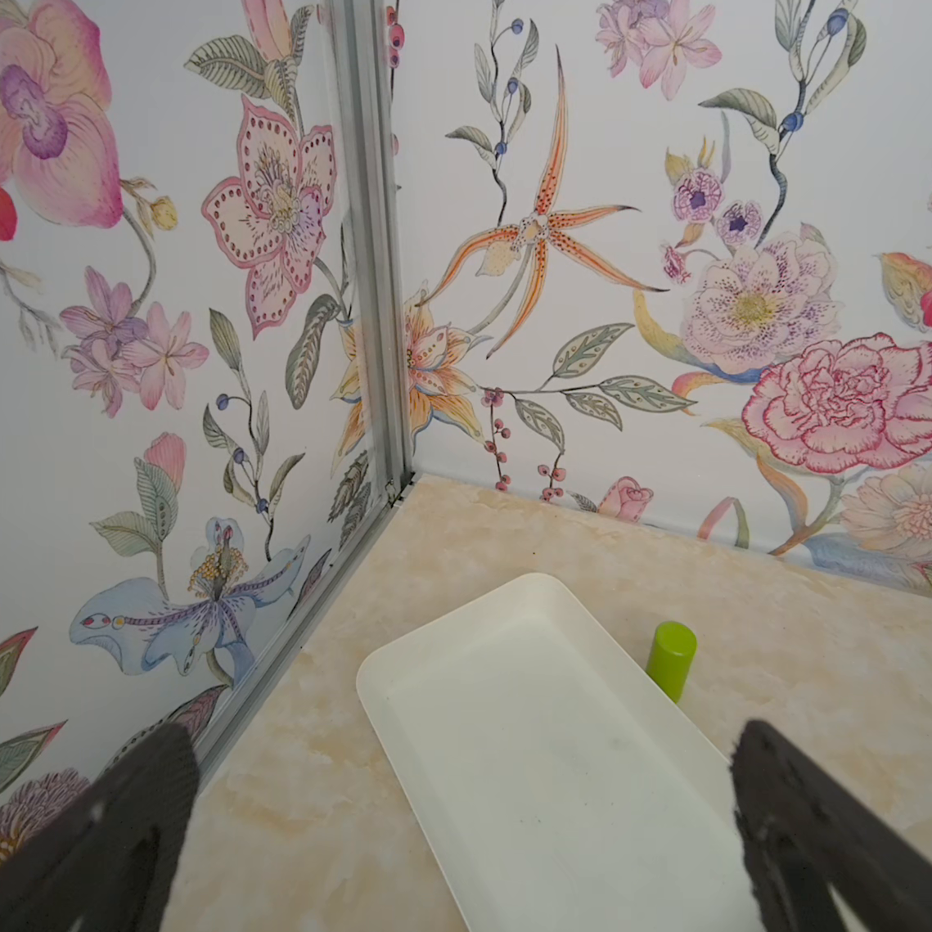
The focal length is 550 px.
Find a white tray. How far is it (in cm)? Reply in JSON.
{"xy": [564, 780], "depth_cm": 38.1}
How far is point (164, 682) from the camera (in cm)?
41.3
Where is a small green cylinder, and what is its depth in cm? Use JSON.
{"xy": [673, 650], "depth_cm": 39.9}
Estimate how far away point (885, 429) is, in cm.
48.5
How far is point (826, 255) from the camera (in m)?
0.439
